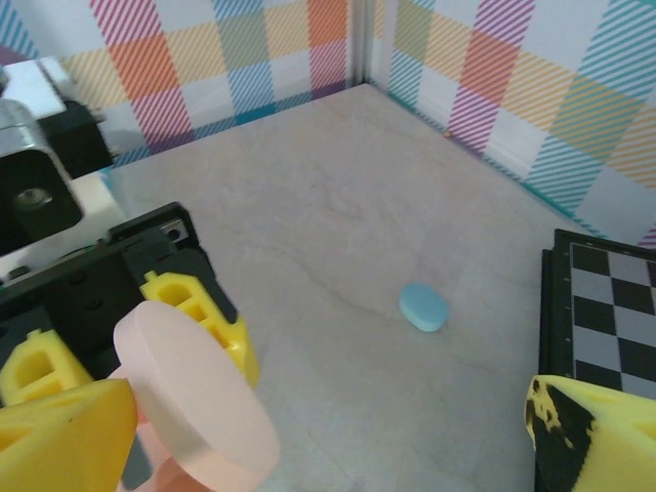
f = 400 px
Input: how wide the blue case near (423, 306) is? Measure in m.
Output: 0.060
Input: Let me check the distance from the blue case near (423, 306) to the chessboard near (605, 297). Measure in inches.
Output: 7.6
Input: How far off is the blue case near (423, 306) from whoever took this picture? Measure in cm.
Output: 44.9
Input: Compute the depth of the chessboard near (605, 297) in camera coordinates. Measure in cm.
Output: 43.1
